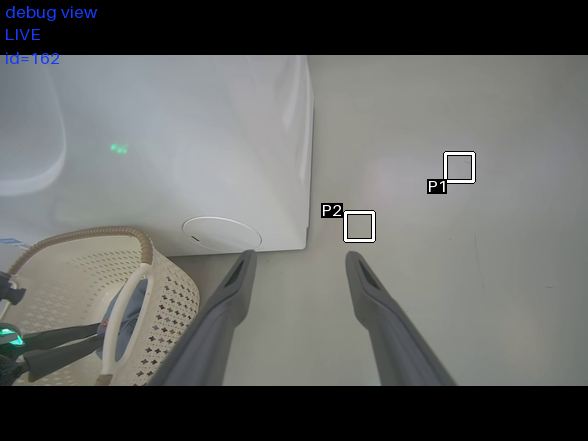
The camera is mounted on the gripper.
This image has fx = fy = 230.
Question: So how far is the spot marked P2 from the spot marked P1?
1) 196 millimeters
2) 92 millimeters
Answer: 1) 196 millimeters

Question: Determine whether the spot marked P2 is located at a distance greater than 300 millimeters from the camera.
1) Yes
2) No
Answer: 1) Yes

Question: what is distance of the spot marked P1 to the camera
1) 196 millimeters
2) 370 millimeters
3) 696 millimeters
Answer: 2) 370 millimeters

